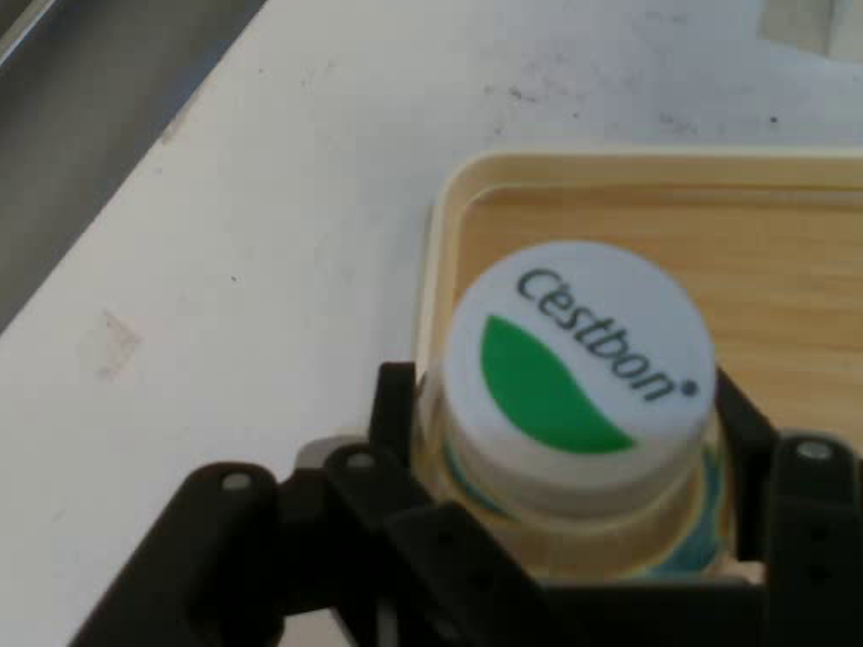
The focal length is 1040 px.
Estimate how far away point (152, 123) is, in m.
0.730
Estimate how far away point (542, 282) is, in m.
0.152
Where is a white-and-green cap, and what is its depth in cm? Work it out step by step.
Location: (580, 363)
Endpoints: (579, 242), (579, 515)
Apparent size = 515 - 242 = 273 px
Physical size ~ 4.0 cm
Distance from the camera = focal length * physical size / apparent size = 1040 * 4.0 / 273 = 15.2 cm
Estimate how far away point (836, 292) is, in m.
0.310
